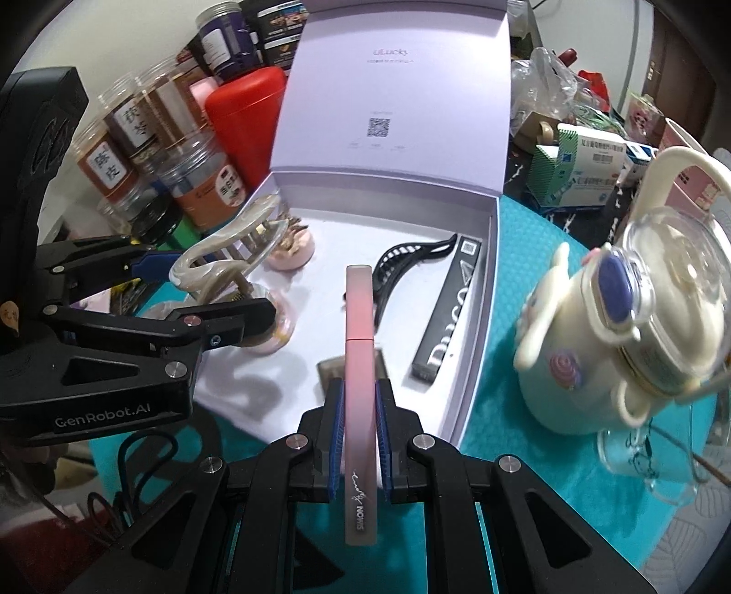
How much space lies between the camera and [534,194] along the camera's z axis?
10.02 inches

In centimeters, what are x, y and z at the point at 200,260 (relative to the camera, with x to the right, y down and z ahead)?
(-8.8, -2.8, 13.6)

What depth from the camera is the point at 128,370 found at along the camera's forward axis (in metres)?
0.061

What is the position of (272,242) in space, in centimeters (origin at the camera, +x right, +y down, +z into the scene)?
(-5.3, -4.2, 16.2)

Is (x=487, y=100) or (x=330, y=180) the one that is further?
(x=330, y=180)

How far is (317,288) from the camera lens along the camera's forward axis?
249 millimetres

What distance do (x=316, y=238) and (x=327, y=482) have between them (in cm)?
24.3

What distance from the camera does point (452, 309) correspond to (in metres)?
0.193

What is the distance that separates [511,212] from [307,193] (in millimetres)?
214

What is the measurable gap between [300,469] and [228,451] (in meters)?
0.175

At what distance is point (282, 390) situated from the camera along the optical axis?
21.3 cm

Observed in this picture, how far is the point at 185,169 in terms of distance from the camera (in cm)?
23.0

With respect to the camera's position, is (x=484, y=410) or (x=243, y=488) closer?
(x=243, y=488)

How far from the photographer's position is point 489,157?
0.187 m

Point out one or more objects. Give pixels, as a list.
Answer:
- dark wooden door (680, 65)
- pale wall (114, 41)

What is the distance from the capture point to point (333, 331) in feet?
0.748

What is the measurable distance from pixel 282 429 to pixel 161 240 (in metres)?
0.254

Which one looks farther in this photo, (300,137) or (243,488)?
(300,137)
